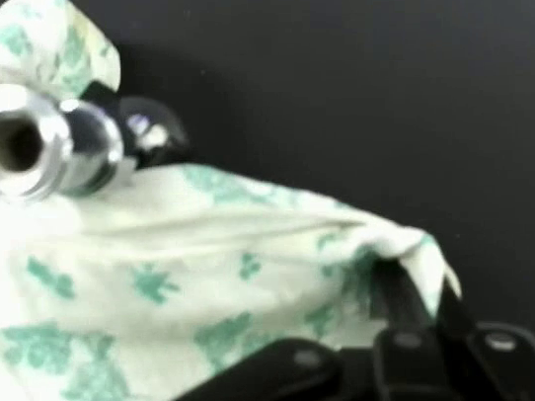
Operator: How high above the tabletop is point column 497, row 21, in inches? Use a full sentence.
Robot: Relative to the tabletop, the height of point column 497, row 21 is 0.0 in.
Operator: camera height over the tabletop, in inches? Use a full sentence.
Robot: The camera is 10.9 in above the tabletop.
